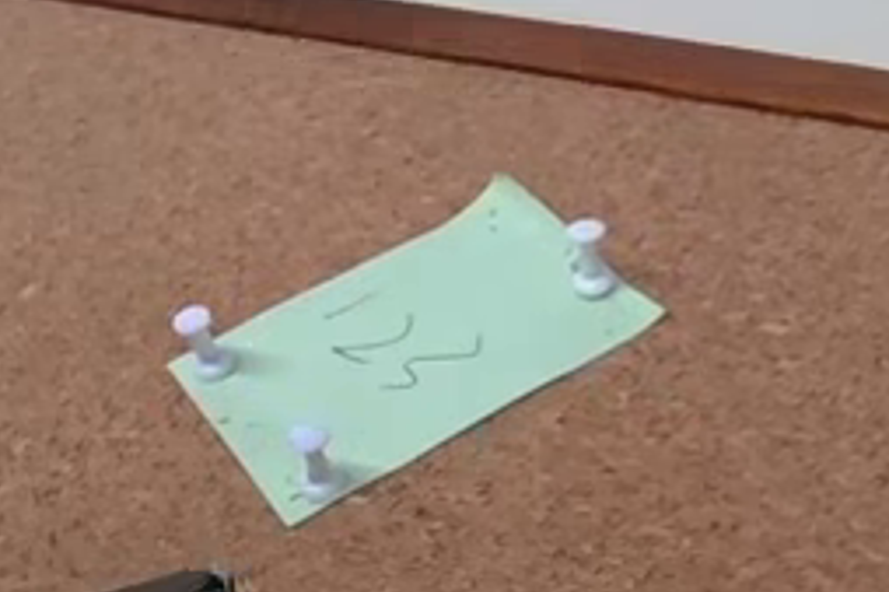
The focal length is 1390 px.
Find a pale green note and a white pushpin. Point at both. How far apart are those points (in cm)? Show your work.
Pale green note: at (407, 348), depth ≈ 24.2 cm
White pushpin: at (197, 327), depth ≈ 23.5 cm
Offset across the image ≈ 3.5 cm
Depth offset = 24.2 − 23.5 = 0.7 cm
Total distance = √(offset across the image² + depth offset²) = √(3.5² + 0.7²) = 3.6 cm
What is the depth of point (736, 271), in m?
0.248
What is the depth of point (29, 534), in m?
0.222
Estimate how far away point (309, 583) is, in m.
0.209
